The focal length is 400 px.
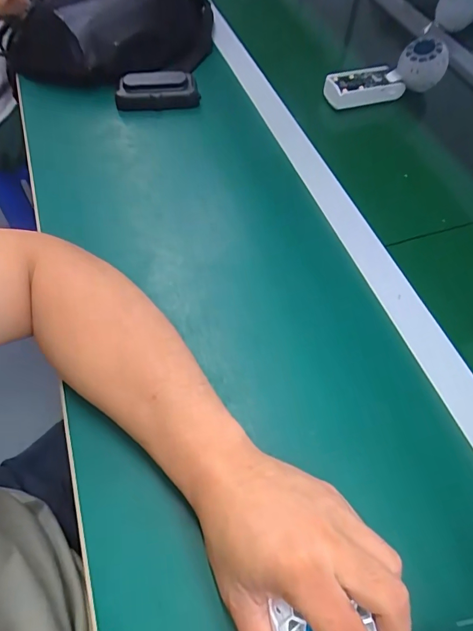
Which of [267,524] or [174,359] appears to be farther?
[174,359]

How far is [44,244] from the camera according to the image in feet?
1.004

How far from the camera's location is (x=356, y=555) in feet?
0.716

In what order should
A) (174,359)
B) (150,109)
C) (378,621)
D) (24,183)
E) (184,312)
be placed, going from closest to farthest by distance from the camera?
1. (378,621)
2. (174,359)
3. (184,312)
4. (150,109)
5. (24,183)

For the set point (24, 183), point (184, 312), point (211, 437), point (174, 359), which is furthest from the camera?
point (24, 183)

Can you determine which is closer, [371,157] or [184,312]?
[184,312]

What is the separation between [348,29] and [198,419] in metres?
1.688

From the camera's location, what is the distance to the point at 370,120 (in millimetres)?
605

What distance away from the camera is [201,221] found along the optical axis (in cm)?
46.2

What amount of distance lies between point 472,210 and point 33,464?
0.879 meters

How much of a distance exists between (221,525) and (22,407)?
134.3 cm

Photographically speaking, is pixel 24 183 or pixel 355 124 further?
pixel 24 183

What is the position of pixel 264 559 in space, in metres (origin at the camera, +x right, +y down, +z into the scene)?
(0.015, 0.128, 0.211)

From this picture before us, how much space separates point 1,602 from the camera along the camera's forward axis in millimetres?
278

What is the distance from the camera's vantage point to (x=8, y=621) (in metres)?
0.281

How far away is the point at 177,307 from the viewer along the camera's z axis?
38.7cm

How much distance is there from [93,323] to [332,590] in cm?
21.9

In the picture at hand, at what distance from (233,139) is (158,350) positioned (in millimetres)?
339

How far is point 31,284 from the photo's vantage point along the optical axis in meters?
0.292

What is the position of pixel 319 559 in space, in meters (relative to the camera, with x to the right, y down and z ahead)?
(0.042, 0.124, 0.206)

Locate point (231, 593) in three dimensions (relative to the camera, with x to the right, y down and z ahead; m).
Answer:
(-0.003, 0.157, 0.229)

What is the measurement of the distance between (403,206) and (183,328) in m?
0.608

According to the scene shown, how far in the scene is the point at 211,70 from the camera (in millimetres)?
621
